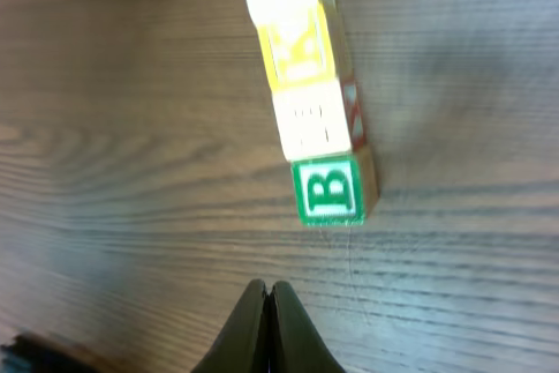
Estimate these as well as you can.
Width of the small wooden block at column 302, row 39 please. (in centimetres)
Side to side, the width of the small wooden block at column 302, row 39 is about 3.6 centimeters.
